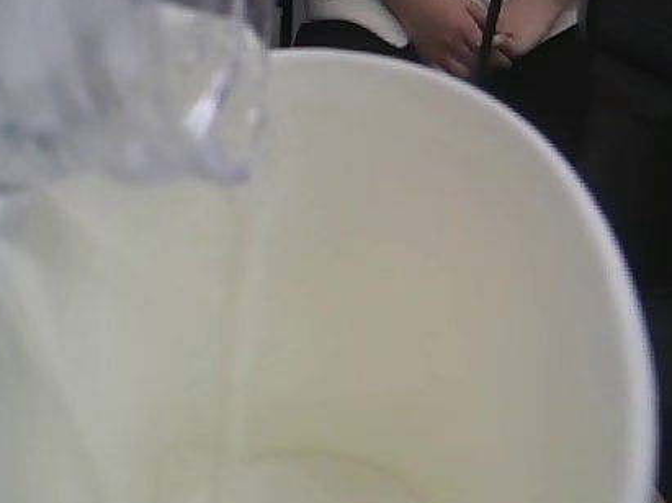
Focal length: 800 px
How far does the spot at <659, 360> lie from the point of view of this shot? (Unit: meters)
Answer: about 0.345 meters
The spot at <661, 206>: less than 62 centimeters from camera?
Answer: yes
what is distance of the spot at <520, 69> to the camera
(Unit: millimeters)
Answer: about 1108 millimeters
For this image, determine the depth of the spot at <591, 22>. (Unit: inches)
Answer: about 12.9 inches
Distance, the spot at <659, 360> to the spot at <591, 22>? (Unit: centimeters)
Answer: about 14.1 centimeters
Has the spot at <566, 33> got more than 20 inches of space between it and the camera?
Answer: yes
